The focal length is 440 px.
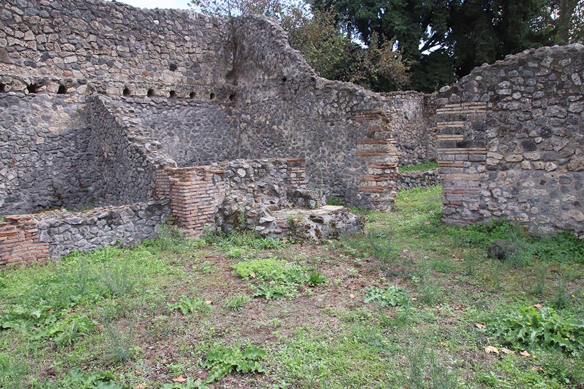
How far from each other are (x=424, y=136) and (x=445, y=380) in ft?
47.9

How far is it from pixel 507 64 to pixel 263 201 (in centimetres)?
470

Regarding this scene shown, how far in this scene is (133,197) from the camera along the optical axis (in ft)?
29.0

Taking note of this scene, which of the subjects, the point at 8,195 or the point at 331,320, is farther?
the point at 8,195

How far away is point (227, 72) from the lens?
12938 millimetres

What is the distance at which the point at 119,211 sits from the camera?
7211mm

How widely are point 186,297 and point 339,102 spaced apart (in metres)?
6.56

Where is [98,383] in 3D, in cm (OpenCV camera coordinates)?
(-147, 144, 338)

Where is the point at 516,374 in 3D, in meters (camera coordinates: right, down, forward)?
(1.72, 1.38, 3.40)

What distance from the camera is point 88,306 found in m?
4.77

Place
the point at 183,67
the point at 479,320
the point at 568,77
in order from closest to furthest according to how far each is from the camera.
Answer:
the point at 479,320 → the point at 568,77 → the point at 183,67

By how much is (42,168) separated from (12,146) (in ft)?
2.39

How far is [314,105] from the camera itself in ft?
35.1

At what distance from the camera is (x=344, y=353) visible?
12.3 feet

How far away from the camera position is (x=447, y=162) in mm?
7758

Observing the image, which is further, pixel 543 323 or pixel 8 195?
pixel 8 195

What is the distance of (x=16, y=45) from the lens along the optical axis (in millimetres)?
9531

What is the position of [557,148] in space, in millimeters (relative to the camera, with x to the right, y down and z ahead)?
(3947, -687, 6602)

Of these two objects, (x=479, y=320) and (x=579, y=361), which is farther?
(x=479, y=320)

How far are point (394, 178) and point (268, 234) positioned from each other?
155 inches

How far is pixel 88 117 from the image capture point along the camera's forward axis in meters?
10.2

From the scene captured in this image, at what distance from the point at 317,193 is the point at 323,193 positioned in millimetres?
1413

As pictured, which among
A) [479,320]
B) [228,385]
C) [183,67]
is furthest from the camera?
[183,67]
